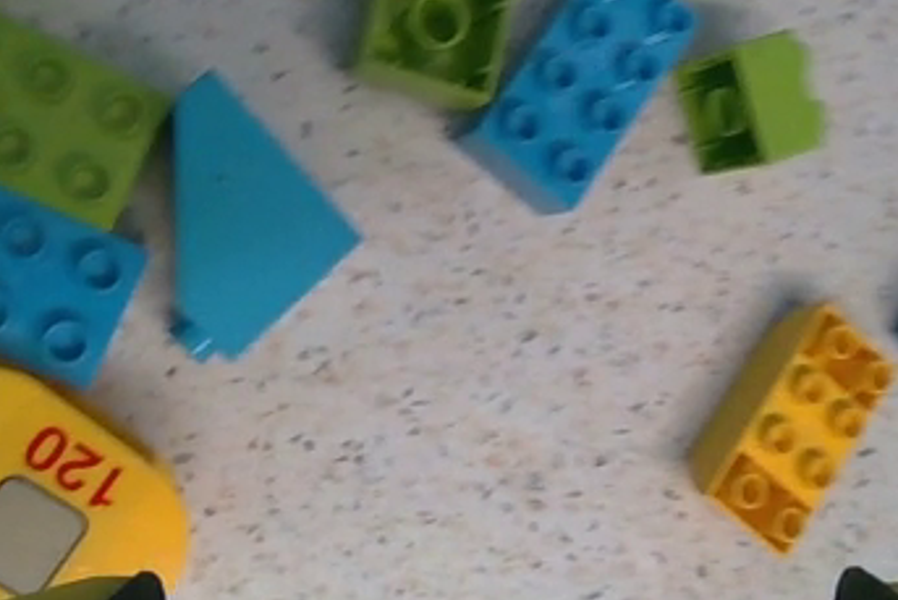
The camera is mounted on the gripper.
Q1. In image coordinates where y increases downward, which object has the smaller y value: the orange lego @ <765, 457> or the blue lego @ <621, 30>?
A1. the blue lego

Q2. Treating the picture as a map oriented with south at the top, which is further south: the blue lego @ <621, 30> or the orange lego @ <765, 457>?
A2. the blue lego

Q3. Viewed from the camera, which direction does the orange lego @ <765, 457> move if it trades places with the blue lego @ <621, 30>: right or left?
A3. left

Q4. Would a gripper nudging the orange lego @ <765, 457> straight to the image's vertical midline push it left or right?
A4. left

